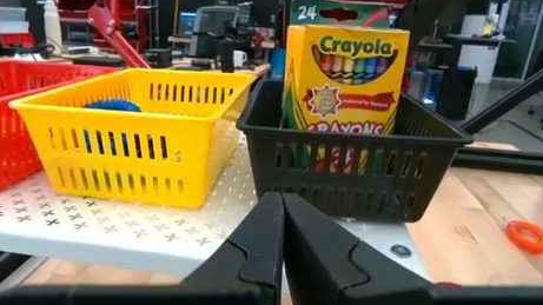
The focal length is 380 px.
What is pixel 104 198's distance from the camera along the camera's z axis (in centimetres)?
21.8

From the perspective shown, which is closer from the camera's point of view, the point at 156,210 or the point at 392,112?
the point at 156,210

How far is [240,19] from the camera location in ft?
9.065

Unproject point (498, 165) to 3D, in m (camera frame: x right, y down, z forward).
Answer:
(0.406, 0.023, 0.707)

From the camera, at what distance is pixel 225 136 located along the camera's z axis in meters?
0.235

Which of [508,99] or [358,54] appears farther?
[508,99]

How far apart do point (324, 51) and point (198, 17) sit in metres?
2.690

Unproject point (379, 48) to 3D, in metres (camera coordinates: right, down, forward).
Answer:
(0.067, -0.064, 0.240)

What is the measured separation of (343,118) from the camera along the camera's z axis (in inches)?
9.86

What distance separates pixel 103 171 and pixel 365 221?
5.78 inches

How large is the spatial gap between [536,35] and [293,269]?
16.793 feet

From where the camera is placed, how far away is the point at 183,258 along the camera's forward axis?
6.87 inches

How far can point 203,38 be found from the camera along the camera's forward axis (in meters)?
2.512

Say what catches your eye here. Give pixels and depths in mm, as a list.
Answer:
- black basket (386, 161): 190 mm

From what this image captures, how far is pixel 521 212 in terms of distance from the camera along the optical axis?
21.70 inches

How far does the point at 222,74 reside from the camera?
0.321 m

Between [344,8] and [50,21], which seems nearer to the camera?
[344,8]

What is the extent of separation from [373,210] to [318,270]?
146 millimetres
